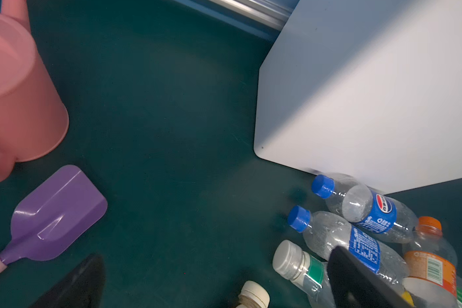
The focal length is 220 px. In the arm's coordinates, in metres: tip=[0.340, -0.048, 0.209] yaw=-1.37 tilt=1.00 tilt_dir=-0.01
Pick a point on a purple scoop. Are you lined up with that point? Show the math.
Purple scoop: pixel (58, 217)
Spot straight below the gripper: (159, 262)
Gap right in the image ≈ -0.111 m
Gap up in the image ≈ 0.041 m
Image right, in the arm's axes = (cos(yaw), sin(yaw)) = (cos(-1.37), sin(-1.37)) = (0.199, -0.980)
Image up, in the arm's axes = (-sin(yaw), cos(yaw)) = (0.980, 0.199)
Move = gap right · image right + gap up · image up = -0.111 · (0.199, -0.980) + 0.041 · (0.980, 0.199) = (0.018, 0.117) m
Goal = tip + move = (0.340, -0.048) + (0.018, 0.117) = (0.358, 0.069) m
Length of the move = √(0.018² + 0.117²) = 0.118 m
Lined up (within 0.02 m)? 0.118 ≥ 0.02, so no
